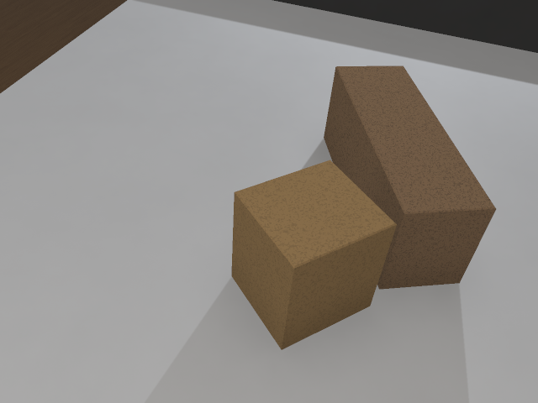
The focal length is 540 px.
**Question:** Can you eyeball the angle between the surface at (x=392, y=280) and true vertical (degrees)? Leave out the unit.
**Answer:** 0

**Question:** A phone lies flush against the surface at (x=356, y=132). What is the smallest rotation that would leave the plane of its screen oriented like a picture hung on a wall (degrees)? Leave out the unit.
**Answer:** 0

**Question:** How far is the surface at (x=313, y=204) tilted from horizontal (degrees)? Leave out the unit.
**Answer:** 0

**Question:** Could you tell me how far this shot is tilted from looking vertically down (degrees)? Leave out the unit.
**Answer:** 47

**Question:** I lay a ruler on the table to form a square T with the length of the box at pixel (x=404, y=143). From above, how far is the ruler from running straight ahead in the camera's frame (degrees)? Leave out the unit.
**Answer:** 82

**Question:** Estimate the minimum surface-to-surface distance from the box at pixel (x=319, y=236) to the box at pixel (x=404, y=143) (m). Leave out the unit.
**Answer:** 0.015

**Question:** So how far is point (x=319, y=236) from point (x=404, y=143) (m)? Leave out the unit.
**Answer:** 0.118

